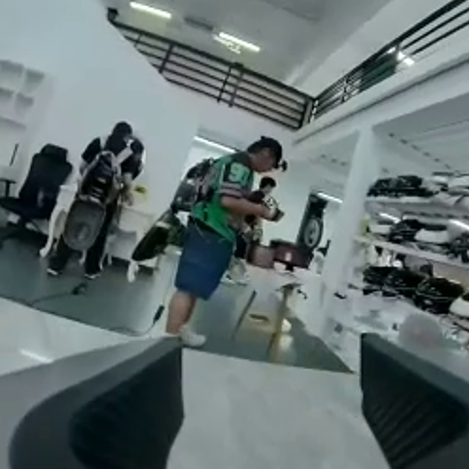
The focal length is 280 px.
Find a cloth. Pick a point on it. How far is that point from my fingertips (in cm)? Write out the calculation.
Where the fingertips would meet: at (293, 332), depth ≈ 11.0 cm
Cloth: at (205, 256), depth ≈ 174.3 cm
Forward = object depth - fingertip depth = 174.3 - 11.0 = 163.3 cm
Right of the fingertips ≈ -43.6 cm
Down from the fingertips ≈ 29.3 cm
Distance = √(forward² + right² + down²) = √(163.3² + (-43.6)² + 29.3²) = 171.5 cm
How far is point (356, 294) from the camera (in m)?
2.558
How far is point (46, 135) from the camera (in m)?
2.642
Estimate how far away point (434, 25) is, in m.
2.584
